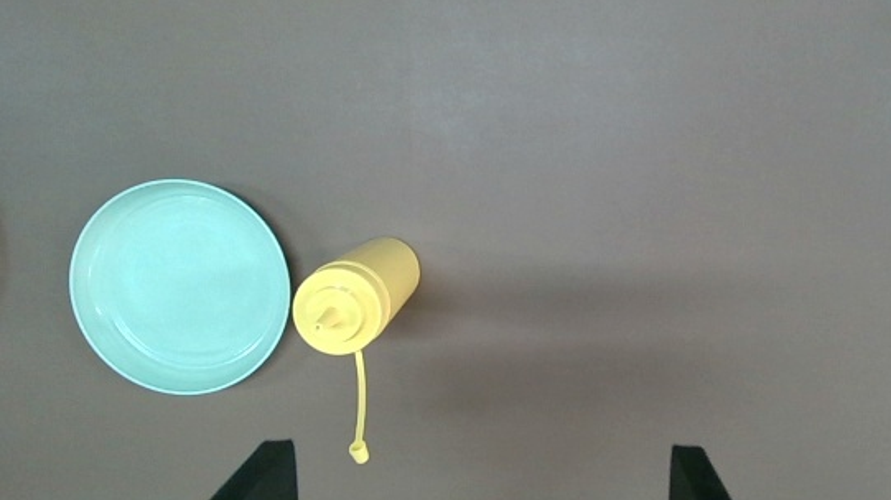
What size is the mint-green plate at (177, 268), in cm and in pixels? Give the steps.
Actual span ≈ 19.8 cm
Opposite edges: (69, 287), (289, 287)
Apparent span = 289 − 69 = 220 px
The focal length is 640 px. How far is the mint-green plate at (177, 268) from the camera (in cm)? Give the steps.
Depth = focal length × actual span ÷ apparent span = 640 × 19.8 ÷ 220 = 57.6 cm
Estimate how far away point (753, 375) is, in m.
0.610
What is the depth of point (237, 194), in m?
0.587
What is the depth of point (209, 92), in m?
0.577
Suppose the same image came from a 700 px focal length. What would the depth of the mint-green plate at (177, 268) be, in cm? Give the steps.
Depth = focal length × actual span ÷ apparent span = 700 × 19.8 ÷ 220 = 63.0 cm
